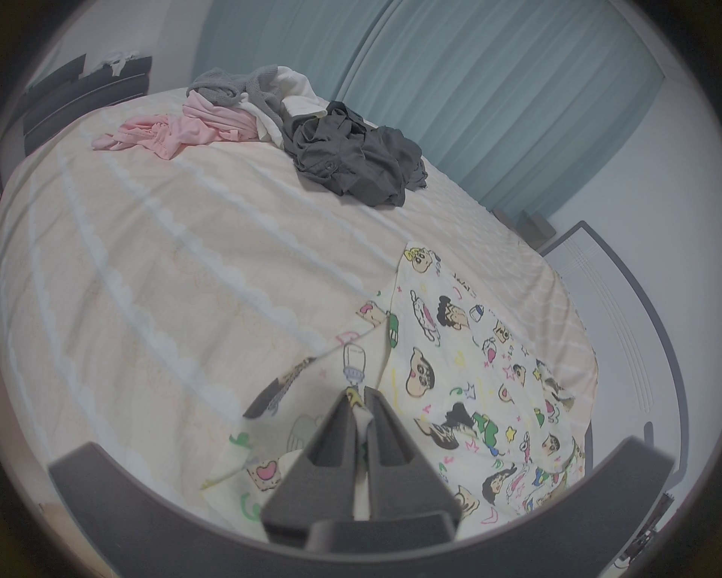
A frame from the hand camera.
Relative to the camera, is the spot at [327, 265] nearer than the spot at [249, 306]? no
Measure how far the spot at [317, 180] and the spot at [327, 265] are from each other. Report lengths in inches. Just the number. 6.5
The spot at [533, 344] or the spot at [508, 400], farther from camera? spot at [533, 344]
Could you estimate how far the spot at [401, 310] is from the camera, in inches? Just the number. 8.0
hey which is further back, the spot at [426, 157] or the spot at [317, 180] spot at [426, 157]
